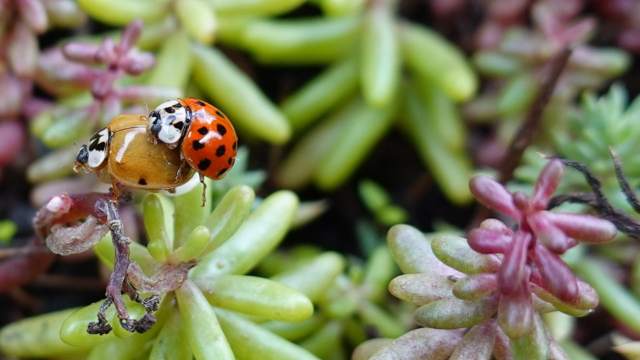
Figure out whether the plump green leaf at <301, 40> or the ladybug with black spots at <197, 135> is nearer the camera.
The ladybug with black spots
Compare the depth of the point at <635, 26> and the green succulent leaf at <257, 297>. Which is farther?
The point at <635, 26>
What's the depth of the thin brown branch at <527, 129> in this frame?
Approx. 7 centimetres
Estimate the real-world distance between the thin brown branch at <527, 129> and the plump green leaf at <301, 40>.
Approx. 3 centimetres
